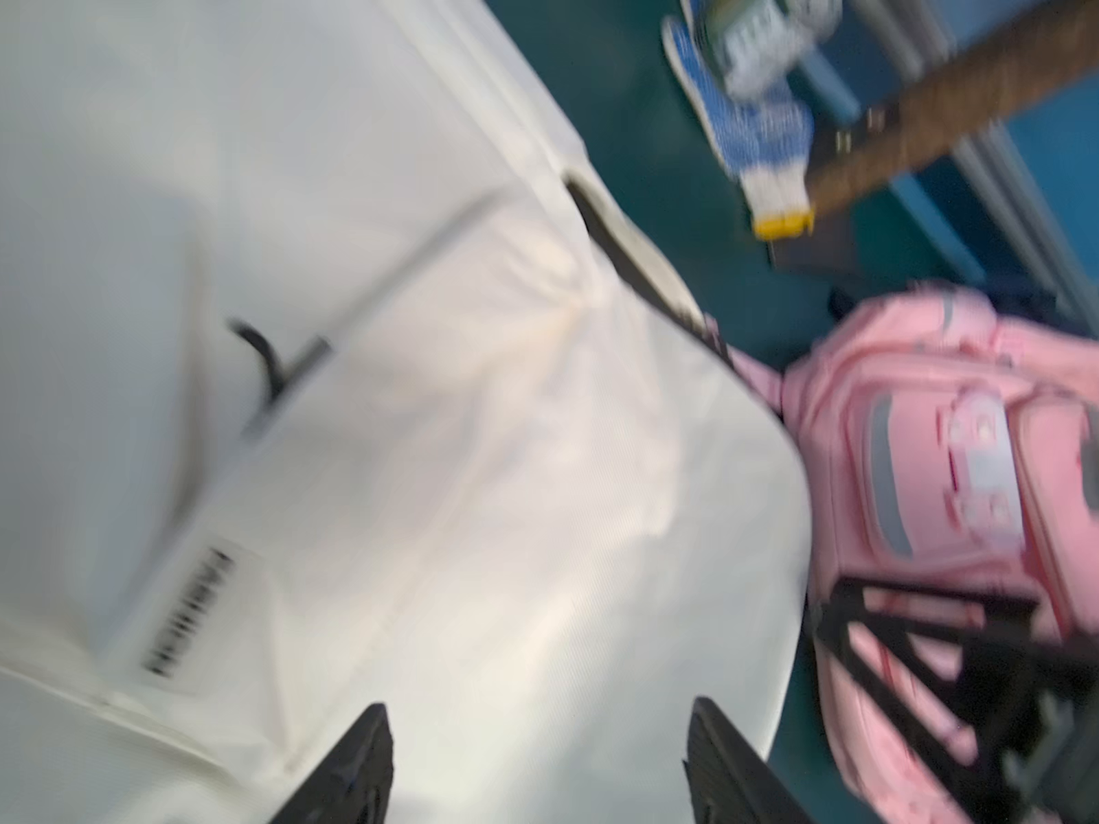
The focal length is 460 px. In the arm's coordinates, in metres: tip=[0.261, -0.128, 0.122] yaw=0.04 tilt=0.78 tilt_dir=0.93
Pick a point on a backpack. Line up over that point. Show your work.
Backpack: at (943, 407)
Where the gripper would land: (404, 598)
Error right in the picture ≈ 0.369 m
Error up in the picture ≈ 0.092 m
Picture right, in the arm's axes = (cos(yaw), sin(yaw)) = (cos(0.04), sin(0.04)) = (0.999, 0.040)
Picture up, in the arm's axes = (-sin(yaw), cos(yaw)) = (-0.040, 0.999)
Move = error right * picture right + error up * picture up = 0.369 * (0.999, 0.040) + 0.092 * (-0.040, 0.999) = (0.365, 0.107) m
Goal = tip + move = (0.261, -0.128) + (0.365, 0.107) = (0.626, -0.021) m
Distance to move = sqrt(0.365^2 + 0.107^2) = 0.380 m
Already lined up (within 0.02 m)? 0.380 >= 0.02, so no
